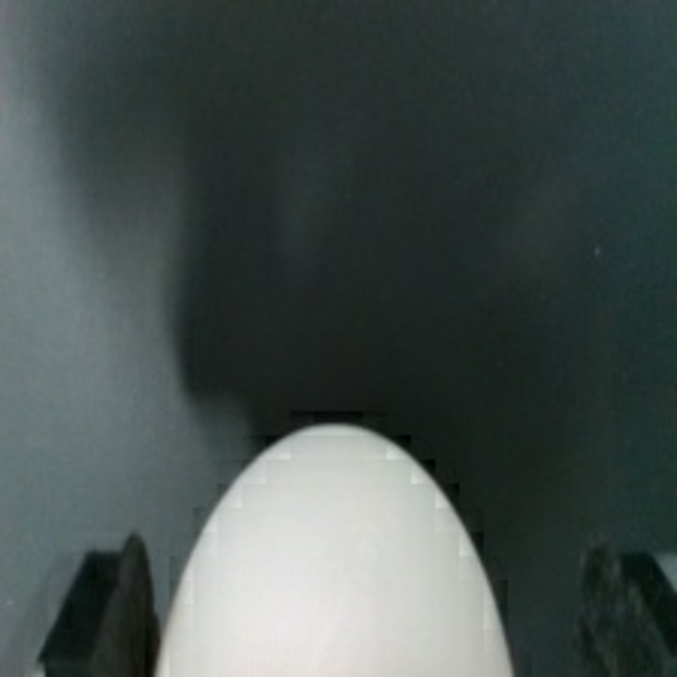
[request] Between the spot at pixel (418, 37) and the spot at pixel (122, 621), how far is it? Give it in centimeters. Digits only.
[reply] 7.0
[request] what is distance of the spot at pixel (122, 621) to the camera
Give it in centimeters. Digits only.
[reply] 7.3
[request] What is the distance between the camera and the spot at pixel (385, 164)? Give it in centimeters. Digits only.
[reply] 8.5
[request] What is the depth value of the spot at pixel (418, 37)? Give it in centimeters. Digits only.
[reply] 7.9
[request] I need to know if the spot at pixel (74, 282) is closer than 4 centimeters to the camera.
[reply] no
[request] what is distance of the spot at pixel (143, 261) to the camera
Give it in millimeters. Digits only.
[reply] 90
